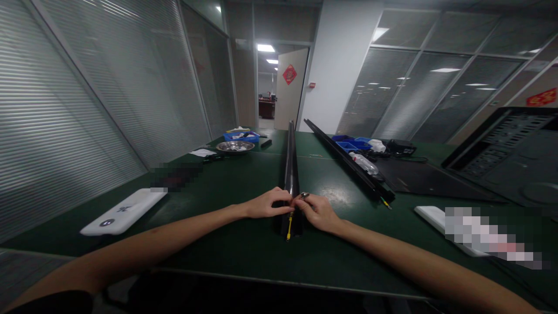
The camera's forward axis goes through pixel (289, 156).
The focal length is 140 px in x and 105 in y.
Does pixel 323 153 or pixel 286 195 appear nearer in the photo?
pixel 286 195

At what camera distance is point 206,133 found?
90.13 inches

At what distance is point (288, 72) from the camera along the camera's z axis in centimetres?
283.8

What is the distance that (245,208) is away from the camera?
32.5cm

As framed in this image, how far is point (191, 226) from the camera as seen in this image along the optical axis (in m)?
0.27

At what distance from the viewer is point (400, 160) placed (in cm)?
87.8

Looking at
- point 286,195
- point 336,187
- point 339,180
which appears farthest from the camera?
point 339,180

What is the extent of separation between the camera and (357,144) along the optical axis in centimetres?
94.2

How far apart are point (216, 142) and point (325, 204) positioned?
831 millimetres

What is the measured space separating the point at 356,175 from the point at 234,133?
769 millimetres

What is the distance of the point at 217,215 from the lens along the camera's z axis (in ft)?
0.98

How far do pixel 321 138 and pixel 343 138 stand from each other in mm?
158

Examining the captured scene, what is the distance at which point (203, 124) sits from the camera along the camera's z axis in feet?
7.16

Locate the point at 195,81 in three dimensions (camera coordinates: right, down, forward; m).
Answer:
(-1.242, -1.315, 1.793)

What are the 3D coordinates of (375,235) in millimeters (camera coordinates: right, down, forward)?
(183, 222, 287)

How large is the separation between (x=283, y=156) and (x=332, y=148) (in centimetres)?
34.7

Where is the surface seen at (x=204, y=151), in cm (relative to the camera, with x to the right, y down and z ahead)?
(-44.2, -3.0, 70.9)

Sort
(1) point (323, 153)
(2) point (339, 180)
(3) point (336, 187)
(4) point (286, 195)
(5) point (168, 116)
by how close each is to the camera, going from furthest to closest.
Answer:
1. (5) point (168, 116)
2. (1) point (323, 153)
3. (2) point (339, 180)
4. (3) point (336, 187)
5. (4) point (286, 195)

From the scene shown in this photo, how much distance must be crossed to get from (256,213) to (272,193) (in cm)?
7.1

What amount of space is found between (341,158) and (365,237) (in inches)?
20.21

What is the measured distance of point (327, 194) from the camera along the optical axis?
470 mm
